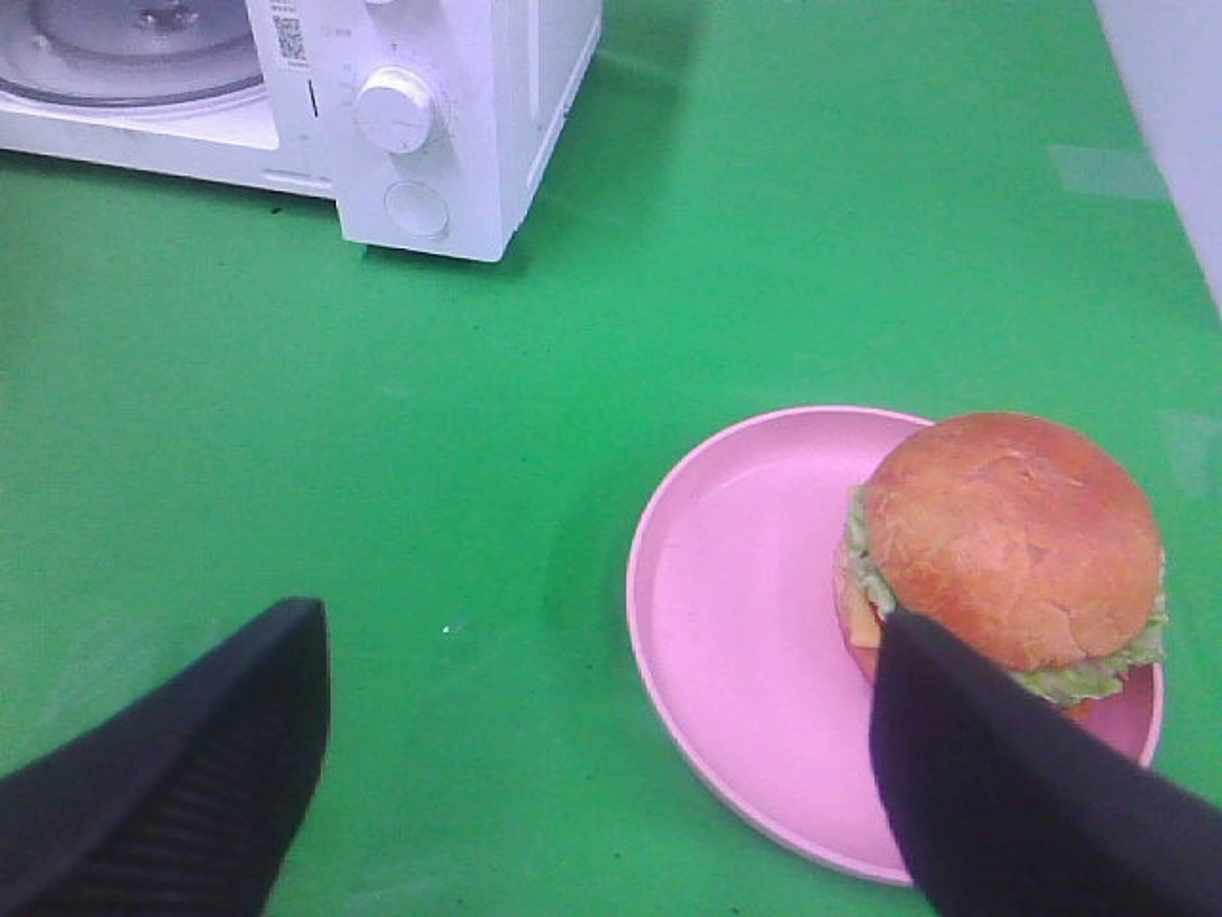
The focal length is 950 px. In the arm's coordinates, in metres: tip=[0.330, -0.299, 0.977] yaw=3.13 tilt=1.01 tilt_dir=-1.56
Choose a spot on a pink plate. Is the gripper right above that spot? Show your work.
Pink plate: pixel (764, 633)
Where the gripper would land: below the image
Offset right in the image ≈ 0.063 m
Offset up in the image ≈ 0.117 m
Image right, in the arm's axes = (cos(yaw), sin(yaw)) = (cos(3.13), sin(3.13)) = (-1.000, 0.012)
Image up, in the arm's axes = (-sin(yaw), cos(yaw)) = (-0.012, -1.000)
Move = offset right × image right + offset up × image up = 0.063 × (-1.000, 0.012) + 0.117 × (-0.012, -1.000) = (-0.064, -0.116) m
Goal = tip + move = (0.330, -0.299) + (-0.064, -0.116) = (0.266, -0.415) m
Distance to move = √((-0.064)² + (-0.116)²) = 0.132 m
Lined up (within 0.02 m)? 0.132 ≥ 0.02, so no
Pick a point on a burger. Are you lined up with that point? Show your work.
Burger: pixel (1007, 556)
Where the gripper would land: below the image
Offset right in the image ≈ 0.120 m
Offset up in the image ≈ 0.095 m
Image right, in the arm's axes = (cos(yaw), sin(yaw)) = (cos(3.13), sin(3.13)) = (-1.000, 0.012)
Image up, in the arm's axes = (-sin(yaw), cos(yaw)) = (-0.012, -1.000)
Move = offset right × image right + offset up × image up = 0.120 × (-1.000, 0.012) + 0.095 × (-0.012, -1.000) = (-0.121, -0.094) m
Goal = tip + move = (0.330, -0.299) + (-0.121, -0.094) = (0.209, -0.393) m
Distance to move = √((-0.121)² + (-0.094)²) = 0.153 m
Lined up (within 0.02 m)? 0.153 ≥ 0.02, so no
